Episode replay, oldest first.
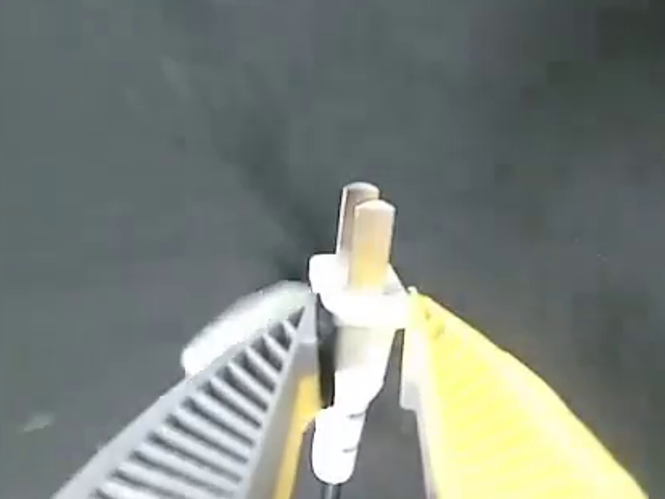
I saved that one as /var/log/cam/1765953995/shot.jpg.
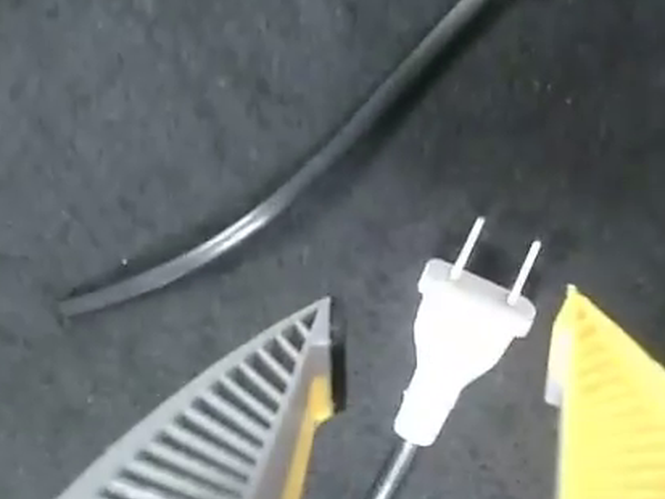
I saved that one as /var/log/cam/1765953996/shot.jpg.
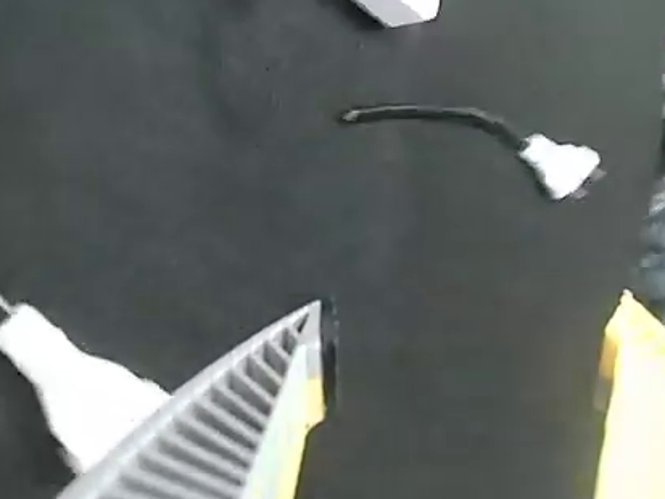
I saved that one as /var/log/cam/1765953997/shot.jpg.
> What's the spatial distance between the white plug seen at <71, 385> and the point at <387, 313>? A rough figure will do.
The direct distance between the white plug seen at <71, 385> and the point at <387, 313> works out to 0.12 meters.
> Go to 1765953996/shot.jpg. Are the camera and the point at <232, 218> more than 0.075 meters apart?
yes
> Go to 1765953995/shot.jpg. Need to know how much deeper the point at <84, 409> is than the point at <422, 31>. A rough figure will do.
The point at <84, 409> sits deeper in the scene than the point at <422, 31>, by 0.07 meters.
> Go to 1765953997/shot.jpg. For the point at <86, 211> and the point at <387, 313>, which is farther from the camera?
Of the point at <86, 211> and the point at <387, 313>, the one sitting further away is the point at <387, 313>.
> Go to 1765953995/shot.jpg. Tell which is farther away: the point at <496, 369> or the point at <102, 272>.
Of the point at <496, 369> and the point at <102, 272>, the camera is farther from the point at <102, 272>.
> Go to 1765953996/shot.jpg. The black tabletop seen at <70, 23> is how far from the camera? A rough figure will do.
From the lens, the black tabletop seen at <70, 23> is about 0.17 meters away.
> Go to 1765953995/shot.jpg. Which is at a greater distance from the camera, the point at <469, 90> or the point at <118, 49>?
Of the point at <469, 90> and the point at <118, 49>, the more remote from the camera is the point at <118, 49>.
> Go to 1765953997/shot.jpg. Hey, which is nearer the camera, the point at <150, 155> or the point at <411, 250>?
Of the point at <150, 155> and the point at <411, 250>, the camera is closer to the point at <150, 155>.
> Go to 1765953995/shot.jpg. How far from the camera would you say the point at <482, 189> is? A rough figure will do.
The camera sees the point at <482, 189> at a depth of 0.19 meters.
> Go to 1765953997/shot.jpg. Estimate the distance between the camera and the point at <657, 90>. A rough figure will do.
From the lens, the point at <657, 90> is about 0.50 meters away.
